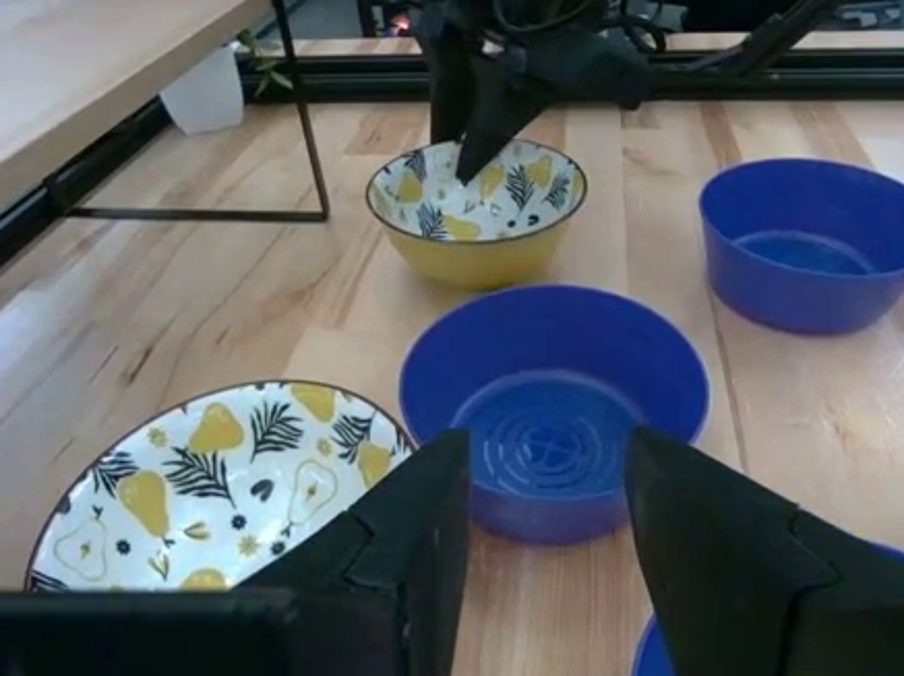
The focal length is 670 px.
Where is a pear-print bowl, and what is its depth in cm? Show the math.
Position in the image: (480, 255)
Endpoints: (378, 220), (577, 210)
Apparent span = √((577 - 378)² + (220 - 210)²) = 199 px
Actual span ≈ 11.2 cm
Distance from the camera = focal length · actual span / apparent span = 670 · 11.2 / 199 = 37.7 cm
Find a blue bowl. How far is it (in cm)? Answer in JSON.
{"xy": [826, 234], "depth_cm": 39.5}
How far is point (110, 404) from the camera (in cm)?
33.4
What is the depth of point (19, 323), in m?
0.390
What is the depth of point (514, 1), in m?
0.334
